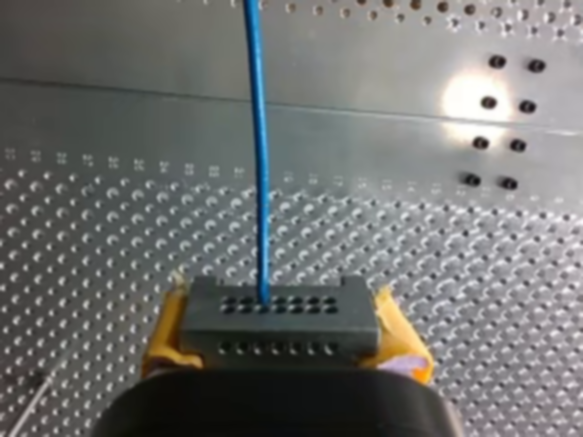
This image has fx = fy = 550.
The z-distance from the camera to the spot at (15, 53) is 40.5 centimetres.
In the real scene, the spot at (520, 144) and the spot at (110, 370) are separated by 39.5 centimetres, point to point.
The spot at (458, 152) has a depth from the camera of 44.1 centimetres.
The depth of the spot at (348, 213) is 45.2 centimetres.
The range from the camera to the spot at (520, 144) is 44.1 centimetres.
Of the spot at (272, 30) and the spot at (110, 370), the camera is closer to the spot at (272, 30).
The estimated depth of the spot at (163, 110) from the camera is 42.2 centimetres.
